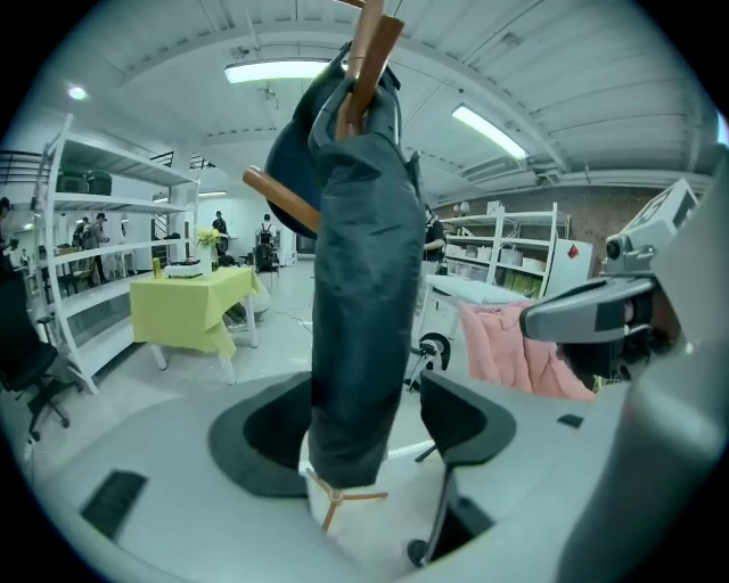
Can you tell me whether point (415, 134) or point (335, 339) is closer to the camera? Point (335, 339).
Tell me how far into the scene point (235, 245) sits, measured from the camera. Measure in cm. 381cm.
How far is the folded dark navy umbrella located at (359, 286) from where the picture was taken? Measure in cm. 8cm.
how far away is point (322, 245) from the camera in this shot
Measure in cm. 8cm.
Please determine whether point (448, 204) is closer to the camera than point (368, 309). Nope.
